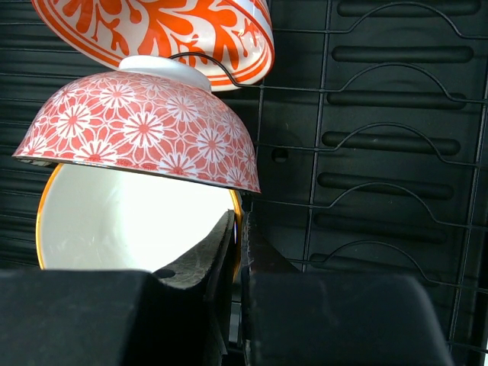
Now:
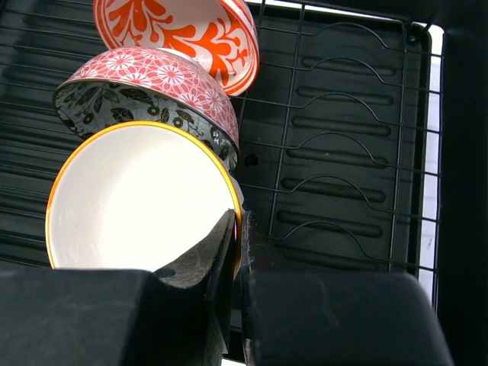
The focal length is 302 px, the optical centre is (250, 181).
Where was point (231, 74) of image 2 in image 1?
[241, 53]
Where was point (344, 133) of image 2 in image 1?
[399, 110]
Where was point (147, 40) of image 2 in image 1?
[127, 22]
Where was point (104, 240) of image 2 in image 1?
hidden
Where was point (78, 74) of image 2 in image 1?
[27, 142]
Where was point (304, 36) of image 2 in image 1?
out of view
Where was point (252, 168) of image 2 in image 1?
[280, 163]
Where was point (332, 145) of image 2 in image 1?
[382, 127]
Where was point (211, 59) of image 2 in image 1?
[214, 34]
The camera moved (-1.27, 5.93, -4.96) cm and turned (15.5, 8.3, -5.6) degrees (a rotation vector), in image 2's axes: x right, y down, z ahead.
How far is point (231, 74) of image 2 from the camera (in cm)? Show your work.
In image 1: (241, 53)
Lens distortion: small
Without the rotation = (241, 53) rotated by (-15.5, -8.3, 5.6) degrees = (207, 138)
Shift in y = 138 − 74 = 64 px
Pixels from centre = 138 − 181 = -43 px
Depth = (focal length × move down − pixels from centre × move ahead) / shift = (302 × 5.93 − (-43) × (-4.96)) / 64 = (1790.86 − 213.28) / 64 = 1577.58 / 64 = 24.6 cm
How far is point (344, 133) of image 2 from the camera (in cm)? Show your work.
In image 1: (399, 110)
Lens distortion: small
Without the rotation = (399, 110) rotated by (-15.5, -8.3, 5.6) degrees = (347, 206)
Shift in y = 206 − 133 = 73 px
Pixels from centre = 206 − 181 = 25 px
Depth = (focal length × move down − pixels from centre × move ahead) / shift = (302 × 5.93 − 25 × (-4.96)) / 73 = (1790.86 − (-124)) / 73 = 1914.86 / 73 = 26.2 cm
